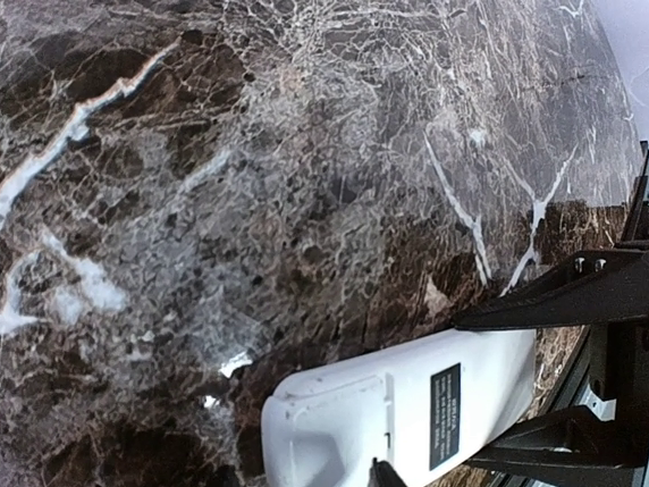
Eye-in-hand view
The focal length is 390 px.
The distance separating the black label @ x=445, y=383 from the fingertips is 2.3 in.
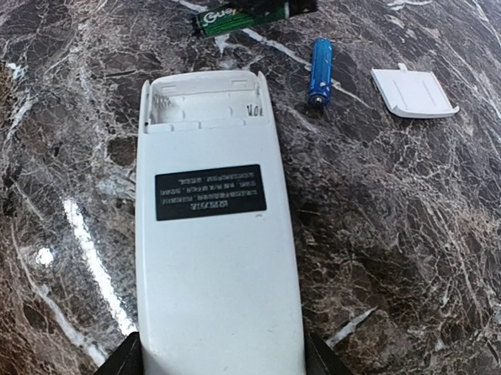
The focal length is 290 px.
The distance separating the battery @ x=322, y=55 from the fingertips is 5.6 in.
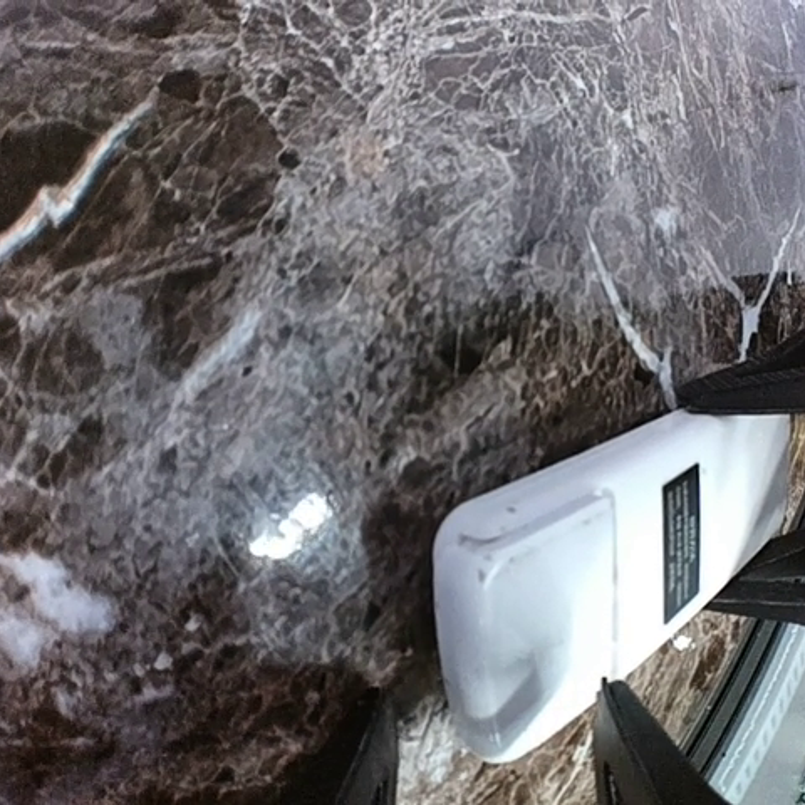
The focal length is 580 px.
The distance separating the black label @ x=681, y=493 from the fingertips is 2.5 in.
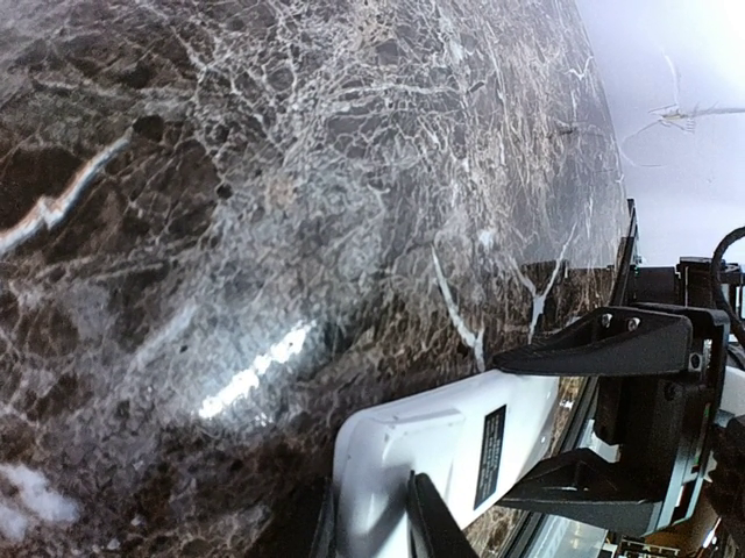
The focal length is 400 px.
The distance separating the black label from the fingertips is 2.0 in.
